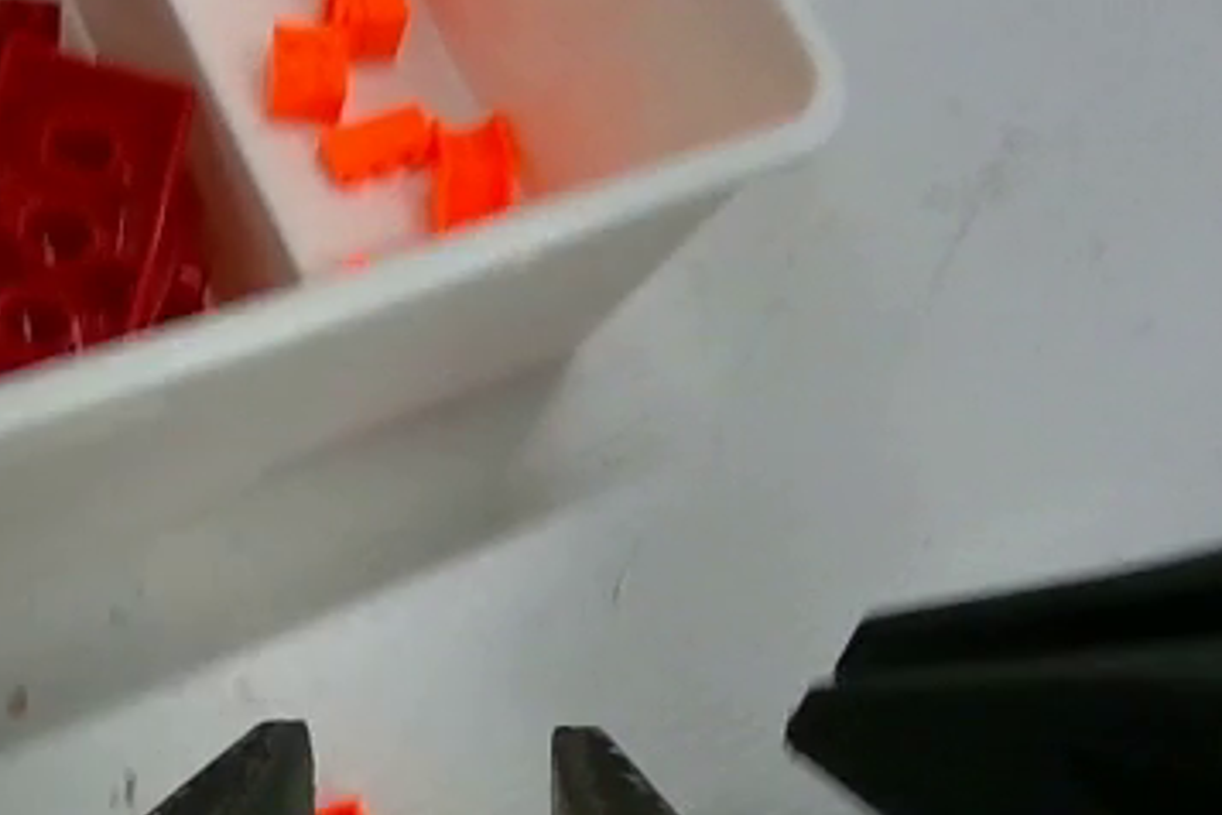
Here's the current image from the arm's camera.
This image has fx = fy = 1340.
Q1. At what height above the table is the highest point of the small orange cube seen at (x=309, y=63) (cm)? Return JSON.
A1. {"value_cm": 1.9}

